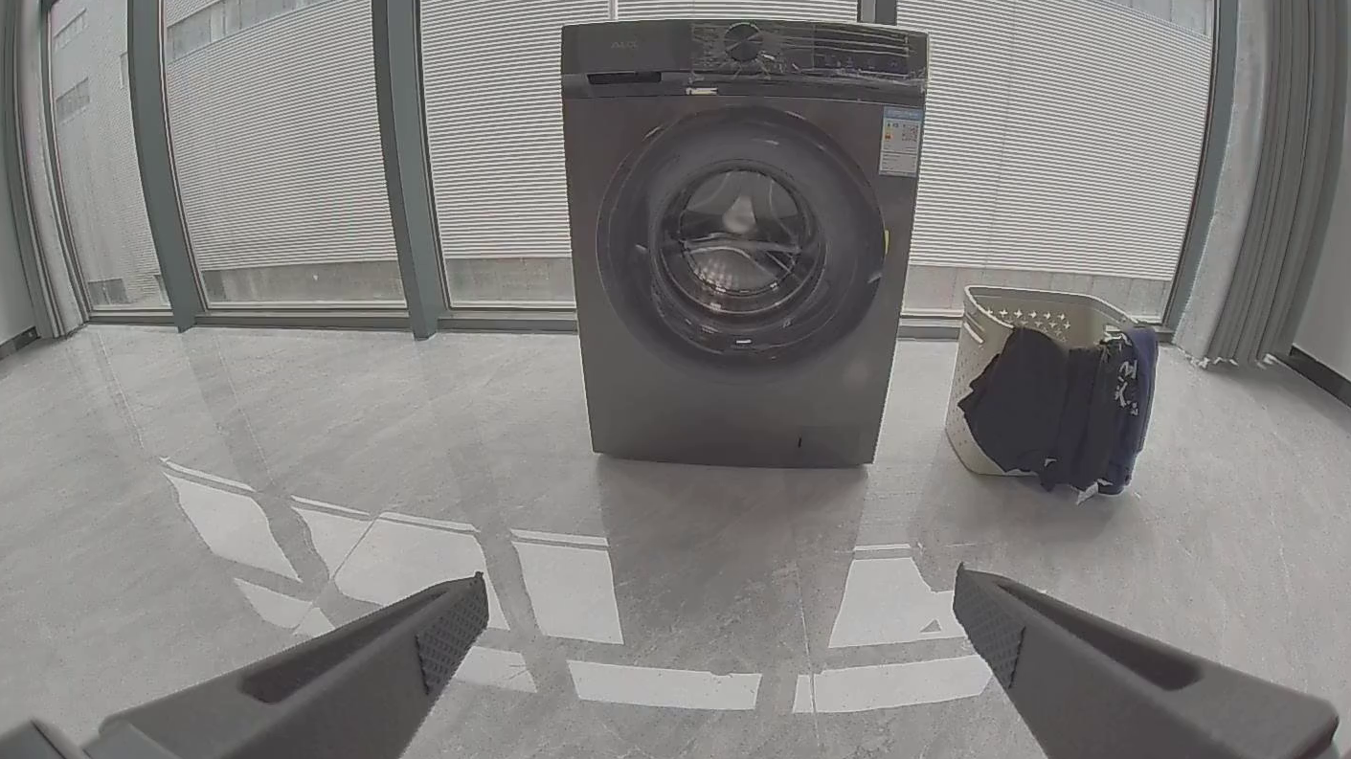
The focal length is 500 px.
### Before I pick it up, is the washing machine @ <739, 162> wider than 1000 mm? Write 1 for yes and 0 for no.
0

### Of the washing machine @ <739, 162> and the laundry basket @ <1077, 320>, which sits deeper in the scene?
The laundry basket.

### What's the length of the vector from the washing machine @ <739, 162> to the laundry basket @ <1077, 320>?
About 905 mm.

